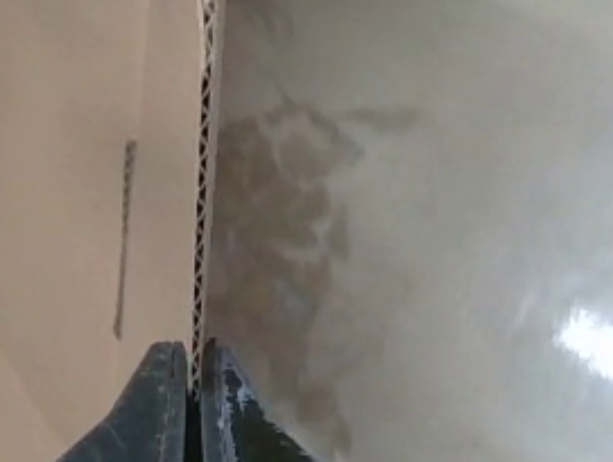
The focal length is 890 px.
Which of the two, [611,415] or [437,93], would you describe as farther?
[437,93]

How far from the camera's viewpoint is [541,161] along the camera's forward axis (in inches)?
14.39

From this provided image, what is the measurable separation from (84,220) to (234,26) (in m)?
0.195

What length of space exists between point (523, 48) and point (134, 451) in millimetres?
321

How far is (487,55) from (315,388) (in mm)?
156

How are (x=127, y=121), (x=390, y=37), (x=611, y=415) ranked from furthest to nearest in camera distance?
1. (x=390, y=37)
2. (x=611, y=415)
3. (x=127, y=121)

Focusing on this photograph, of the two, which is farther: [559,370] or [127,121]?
[559,370]

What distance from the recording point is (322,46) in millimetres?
406

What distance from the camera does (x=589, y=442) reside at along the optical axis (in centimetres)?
33.7

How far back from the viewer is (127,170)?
0.230m

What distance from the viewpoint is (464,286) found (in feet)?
1.193

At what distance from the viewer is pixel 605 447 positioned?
1.101 ft

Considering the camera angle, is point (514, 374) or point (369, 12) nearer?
point (514, 374)

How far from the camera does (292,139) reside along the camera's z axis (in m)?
0.400

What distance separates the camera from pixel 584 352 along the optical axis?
0.345 meters

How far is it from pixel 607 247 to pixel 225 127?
0.172 m

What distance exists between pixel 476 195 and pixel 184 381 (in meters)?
0.268

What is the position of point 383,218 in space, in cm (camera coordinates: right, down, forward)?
(3.1, -0.5, 38.0)

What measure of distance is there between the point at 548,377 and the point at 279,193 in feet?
0.443

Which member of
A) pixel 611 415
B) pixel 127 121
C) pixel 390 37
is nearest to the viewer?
pixel 127 121

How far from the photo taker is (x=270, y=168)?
401mm

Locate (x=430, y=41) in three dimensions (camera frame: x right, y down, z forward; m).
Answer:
(0.052, -0.081, 0.391)

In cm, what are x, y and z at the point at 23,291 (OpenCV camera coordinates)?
(-9.7, 2.0, 29.6)
